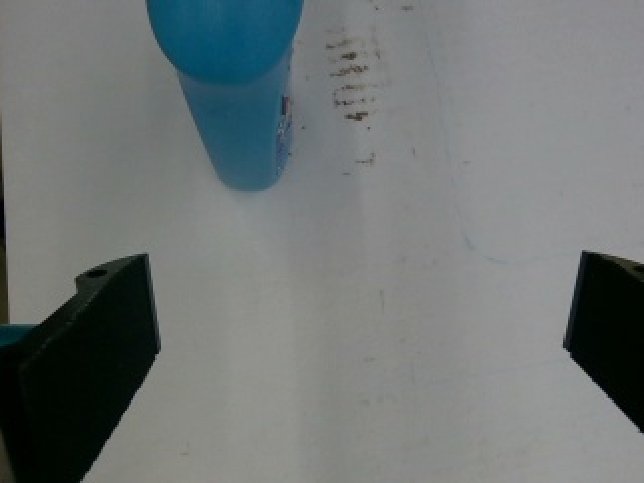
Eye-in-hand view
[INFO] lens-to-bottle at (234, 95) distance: 16 cm
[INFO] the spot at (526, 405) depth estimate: 30 cm
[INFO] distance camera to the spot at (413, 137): 32 cm
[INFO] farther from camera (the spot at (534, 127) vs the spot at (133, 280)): The spot at (534, 127)
